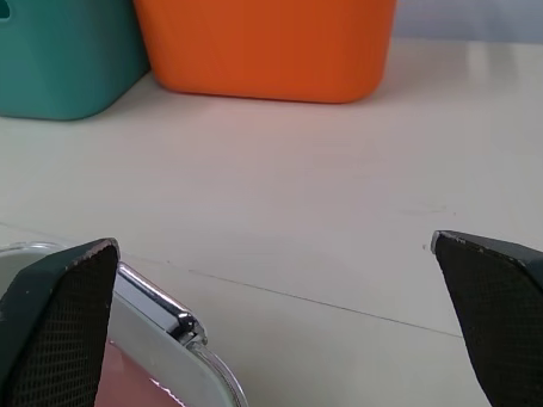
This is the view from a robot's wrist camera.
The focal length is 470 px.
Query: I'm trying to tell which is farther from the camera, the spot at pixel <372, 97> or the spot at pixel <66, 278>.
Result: The spot at pixel <372, 97> sits farther back.
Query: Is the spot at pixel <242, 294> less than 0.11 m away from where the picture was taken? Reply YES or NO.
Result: NO.
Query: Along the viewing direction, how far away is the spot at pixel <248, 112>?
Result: Its depth is about 0.411 m.
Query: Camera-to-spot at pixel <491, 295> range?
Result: The camera is 0.083 m from the spot at pixel <491, 295>.
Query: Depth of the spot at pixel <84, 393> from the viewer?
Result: Estimated at 0.074 m.
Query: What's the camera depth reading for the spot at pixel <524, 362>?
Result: Depth: 0.073 m.
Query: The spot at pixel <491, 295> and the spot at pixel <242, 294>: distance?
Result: Around 0.178 m, point to point.
